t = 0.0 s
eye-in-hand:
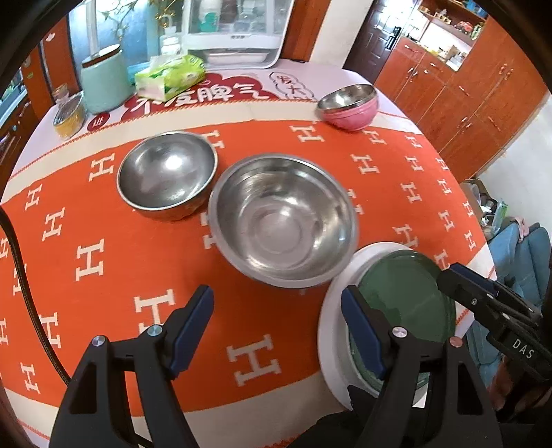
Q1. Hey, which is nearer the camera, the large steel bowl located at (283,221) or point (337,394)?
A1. Point (337,394), I think.

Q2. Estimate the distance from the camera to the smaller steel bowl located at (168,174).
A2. Roughly 22.0 cm.

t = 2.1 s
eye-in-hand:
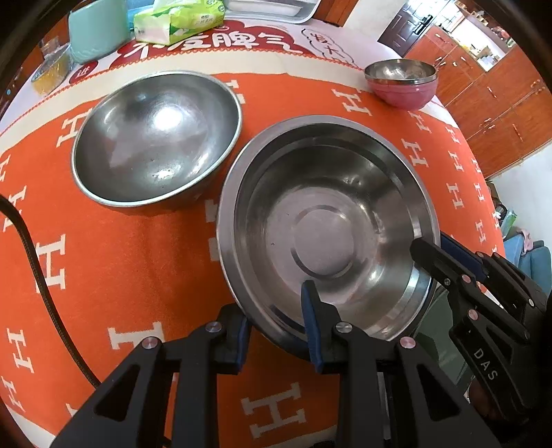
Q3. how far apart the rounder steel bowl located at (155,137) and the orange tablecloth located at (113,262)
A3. Around 9.4 cm, point to point.

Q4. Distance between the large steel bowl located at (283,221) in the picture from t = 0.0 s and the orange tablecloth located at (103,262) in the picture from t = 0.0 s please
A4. Somewhere around 22.4 cm.

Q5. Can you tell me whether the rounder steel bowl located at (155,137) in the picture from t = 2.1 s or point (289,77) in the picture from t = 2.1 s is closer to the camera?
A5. The rounder steel bowl located at (155,137) in the picture from t = 2.1 s is the nearer one.

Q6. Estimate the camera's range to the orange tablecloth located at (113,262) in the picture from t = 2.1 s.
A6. About 11.9 cm from the camera.

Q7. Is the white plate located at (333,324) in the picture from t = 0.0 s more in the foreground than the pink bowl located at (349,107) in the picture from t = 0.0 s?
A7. yep

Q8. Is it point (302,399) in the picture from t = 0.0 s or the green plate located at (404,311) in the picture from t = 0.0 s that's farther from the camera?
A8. The green plate located at (404,311) in the picture from t = 0.0 s is deeper.

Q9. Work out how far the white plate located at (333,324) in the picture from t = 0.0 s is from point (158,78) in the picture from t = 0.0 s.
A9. Straight line: 48.3 cm.

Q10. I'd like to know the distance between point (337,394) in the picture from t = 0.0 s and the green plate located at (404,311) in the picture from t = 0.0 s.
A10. Just about 12.0 cm.

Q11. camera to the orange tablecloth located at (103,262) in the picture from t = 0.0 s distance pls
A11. The orange tablecloth located at (103,262) in the picture from t = 0.0 s sits about 18.2 cm away.

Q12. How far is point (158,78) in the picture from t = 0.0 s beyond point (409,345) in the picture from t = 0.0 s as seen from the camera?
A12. Point (158,78) in the picture from t = 0.0 s is farther by 22.8 cm.

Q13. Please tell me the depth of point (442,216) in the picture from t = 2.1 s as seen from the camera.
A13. I'd estimate 22.8 cm.

